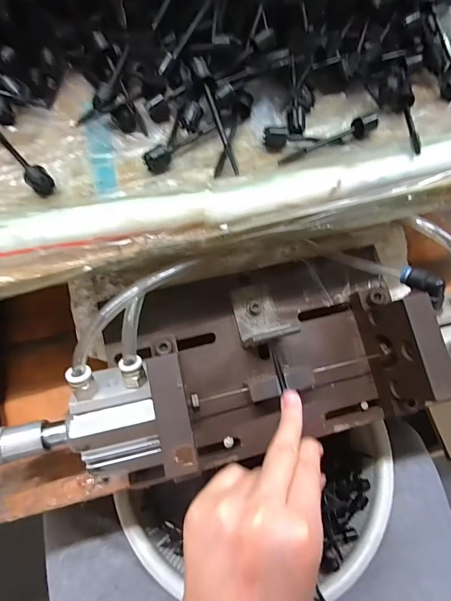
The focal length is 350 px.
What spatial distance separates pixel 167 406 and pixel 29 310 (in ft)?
0.71

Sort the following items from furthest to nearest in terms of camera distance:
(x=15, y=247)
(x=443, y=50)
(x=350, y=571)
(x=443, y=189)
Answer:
1. (x=350, y=571)
2. (x=443, y=50)
3. (x=443, y=189)
4. (x=15, y=247)

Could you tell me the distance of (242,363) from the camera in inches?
11.25

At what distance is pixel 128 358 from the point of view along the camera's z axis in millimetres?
216

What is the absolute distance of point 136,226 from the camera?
0.21 m

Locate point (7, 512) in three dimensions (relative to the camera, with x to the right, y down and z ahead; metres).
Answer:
(-0.166, 0.162, 0.264)

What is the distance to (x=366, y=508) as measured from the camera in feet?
1.46

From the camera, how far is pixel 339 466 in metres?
0.47

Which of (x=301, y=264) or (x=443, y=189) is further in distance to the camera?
(x=301, y=264)

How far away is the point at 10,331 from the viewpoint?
1.075 feet

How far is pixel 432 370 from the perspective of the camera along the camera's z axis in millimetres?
230

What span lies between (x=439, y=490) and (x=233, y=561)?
1.487 ft

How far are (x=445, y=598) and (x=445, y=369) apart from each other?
0.969 ft

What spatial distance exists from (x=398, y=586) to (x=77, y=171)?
50.3 cm

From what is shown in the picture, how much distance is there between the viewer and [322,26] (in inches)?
11.05

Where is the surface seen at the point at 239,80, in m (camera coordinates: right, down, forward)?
(0.011, -0.170, 0.270)

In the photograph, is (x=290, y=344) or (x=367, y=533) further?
(x=367, y=533)

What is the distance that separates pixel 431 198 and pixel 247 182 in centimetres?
13.6

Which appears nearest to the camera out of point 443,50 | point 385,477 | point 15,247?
point 15,247

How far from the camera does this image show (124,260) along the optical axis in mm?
215

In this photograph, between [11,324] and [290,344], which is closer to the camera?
[290,344]

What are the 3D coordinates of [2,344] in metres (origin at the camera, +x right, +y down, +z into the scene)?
(-0.205, 0.040, 0.319)

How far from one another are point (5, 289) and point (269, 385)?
0.600 feet
